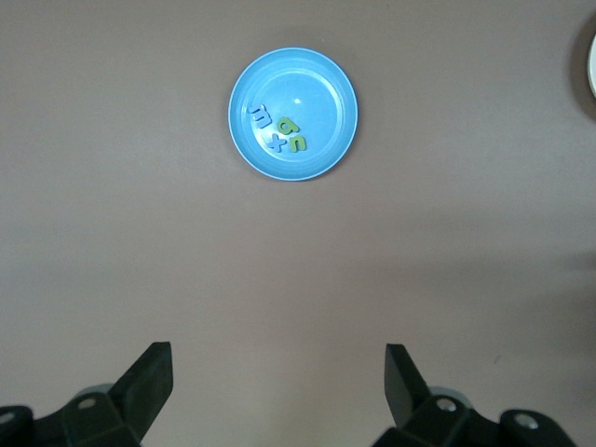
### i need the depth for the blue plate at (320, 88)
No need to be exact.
The camera is 22 in from the blue plate at (320, 88).

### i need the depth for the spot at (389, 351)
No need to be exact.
The camera is 6 in from the spot at (389, 351).

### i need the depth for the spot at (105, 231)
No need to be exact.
The camera is 24 in from the spot at (105, 231).

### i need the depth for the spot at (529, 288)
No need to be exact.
The camera is 23 in from the spot at (529, 288).

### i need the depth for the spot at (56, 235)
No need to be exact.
The camera is 25 in from the spot at (56, 235).

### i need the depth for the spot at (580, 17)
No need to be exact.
The camera is 21 in from the spot at (580, 17).

